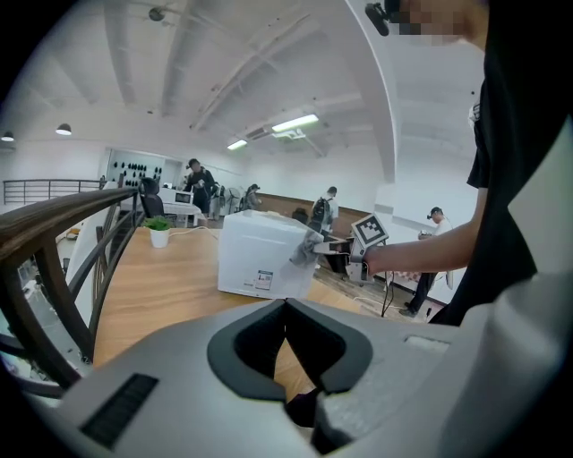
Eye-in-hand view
| farther one between the cloth at pixel [306, 250] and the spot at [285, 212] | spot at [285, 212] |
| estimated depth of the microwave at pixel [264, 254] (m) | 0.39 |
| estimated depth of the spot at [276, 158] (m) | 4.65 |
| the spot at [245, 120]-the spot at [346, 258] closer to camera | spot at [346, 258] |
| the spot at [264, 123] depth from viewpoint (m) | 3.29 |
